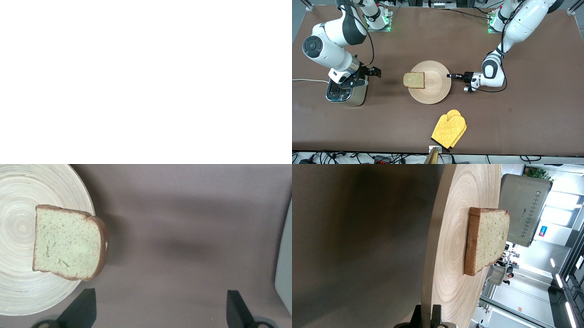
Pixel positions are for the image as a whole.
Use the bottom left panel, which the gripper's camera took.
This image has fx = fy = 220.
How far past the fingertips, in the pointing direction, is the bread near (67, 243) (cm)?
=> 25 centimeters
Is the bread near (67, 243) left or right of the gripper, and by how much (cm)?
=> 19 centimeters to the left
